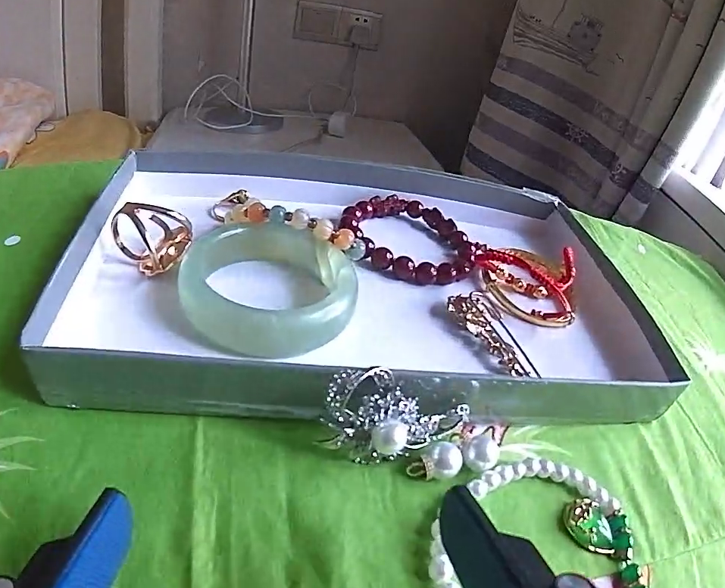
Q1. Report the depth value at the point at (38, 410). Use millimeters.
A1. Approximately 137 mm

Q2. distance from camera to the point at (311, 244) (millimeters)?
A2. Approximately 219 mm

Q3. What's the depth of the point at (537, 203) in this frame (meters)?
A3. Approximately 0.315 m

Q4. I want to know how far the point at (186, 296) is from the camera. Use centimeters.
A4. Approximately 17.7 cm

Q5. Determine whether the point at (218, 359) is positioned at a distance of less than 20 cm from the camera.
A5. Yes

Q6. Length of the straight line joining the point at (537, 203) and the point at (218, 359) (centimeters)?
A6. Approximately 26.1 cm

